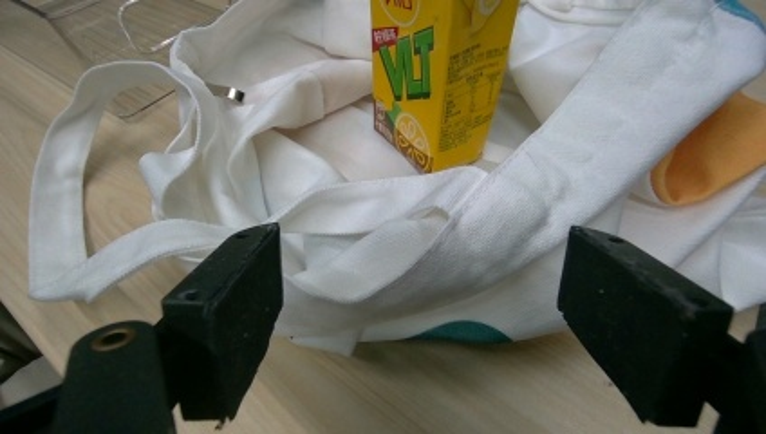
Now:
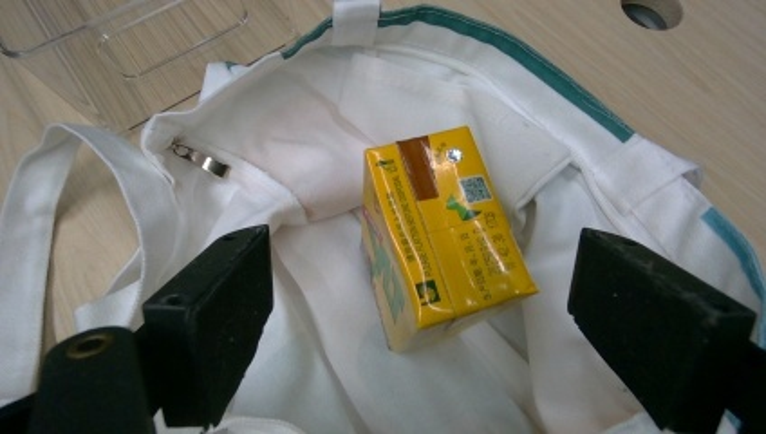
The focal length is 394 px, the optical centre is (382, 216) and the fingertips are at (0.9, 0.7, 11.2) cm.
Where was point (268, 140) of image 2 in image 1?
[271, 73]
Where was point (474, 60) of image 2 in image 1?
out of view
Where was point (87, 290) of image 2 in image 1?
[126, 224]
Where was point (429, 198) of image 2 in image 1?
out of view
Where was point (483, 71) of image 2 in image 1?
out of view
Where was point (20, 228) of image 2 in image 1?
[53, 187]
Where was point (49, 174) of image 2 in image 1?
[76, 140]
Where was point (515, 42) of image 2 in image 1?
out of view
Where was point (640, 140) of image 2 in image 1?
out of view
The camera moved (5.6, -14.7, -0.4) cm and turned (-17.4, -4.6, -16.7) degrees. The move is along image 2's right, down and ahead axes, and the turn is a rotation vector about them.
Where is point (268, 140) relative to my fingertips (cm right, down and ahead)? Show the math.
In image 1: (271, 73)
Lens distortion: small
With the camera's turn undone = (271, 73) rotated by (17.4, 4.6, 16.7) degrees = (359, -107)
Disparity in y = -107 - 140 = -247 px
Pixels from centre = -107 - 216 = -323 px
Depth = (focal length * move down - pixels from centre * move ahead) / disparity = (394 * (-14.7) - (-323) * (-0.4)) / (-247) = (-5791.8 - 129.2) / (-247) = -5921 / (-247) = 24.0 cm
Right of the camera = (x - centre x) * depth / focal length = (268 - 382) * 24.0 / 394 = -6.9 cm
Down from the camera = (y - centre y) * depth / focal length = (140 - 216) * 24.0 / 394 = -4.6 cm
Offset = (right, down, depth) - fingertips = (-6.9, -4.6, 24.0) - (0.9, 0.7, 11.2) = (-7.8, -5.3, 12.8) cm
Between the fingers? no
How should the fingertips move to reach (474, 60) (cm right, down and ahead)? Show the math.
In image 1: out of view, so can't triangulate
Depth ~ 22.4 cm
Right of the camera = (x - centre x) * depth / focal length = (474 - 382) * 22.4 / 394 = 5.2 cm
Down from the camera = (y - centre y) * depth / focal length = (60 - 216) * 22.4 / 394 = -8.9 cm
Offset = (right, down, depth) - fingertips = (5.2, -8.9, 22.4) - (0.9, 0.7, 11.2) = (4.3, -9.6, 11.2) cm
Between the fingers? no
